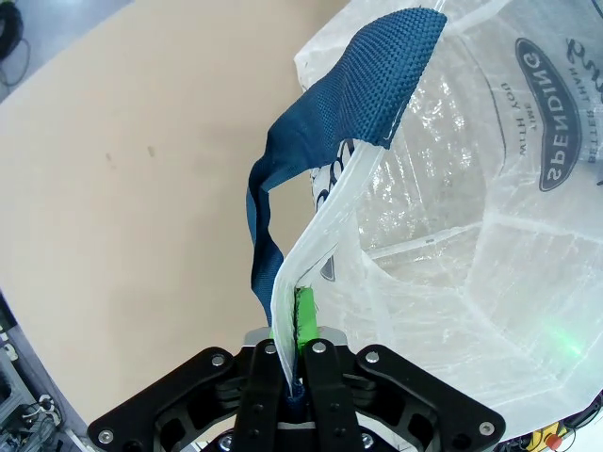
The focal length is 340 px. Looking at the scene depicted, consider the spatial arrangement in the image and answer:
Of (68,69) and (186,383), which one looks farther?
(68,69)

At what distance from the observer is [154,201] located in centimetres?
36.8

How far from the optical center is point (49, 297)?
40.1cm

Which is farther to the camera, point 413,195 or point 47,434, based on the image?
point 47,434

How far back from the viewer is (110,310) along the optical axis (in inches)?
15.83

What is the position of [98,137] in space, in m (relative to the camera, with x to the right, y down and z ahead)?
(-0.244, -0.111, 0.351)

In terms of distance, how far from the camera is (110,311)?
0.402m

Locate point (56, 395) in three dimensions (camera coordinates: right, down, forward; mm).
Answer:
(-1495, 1003, 1524)

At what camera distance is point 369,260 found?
370 millimetres

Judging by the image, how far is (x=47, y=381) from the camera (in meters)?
1.504

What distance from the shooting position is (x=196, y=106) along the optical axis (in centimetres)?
34.4

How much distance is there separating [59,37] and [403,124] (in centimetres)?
45.9

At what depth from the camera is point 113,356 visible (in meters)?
0.419

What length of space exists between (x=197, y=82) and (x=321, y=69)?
135 millimetres

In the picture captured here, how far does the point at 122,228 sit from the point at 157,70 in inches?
7.55

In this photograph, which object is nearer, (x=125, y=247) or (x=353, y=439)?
(x=353, y=439)

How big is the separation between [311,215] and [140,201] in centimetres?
19.9
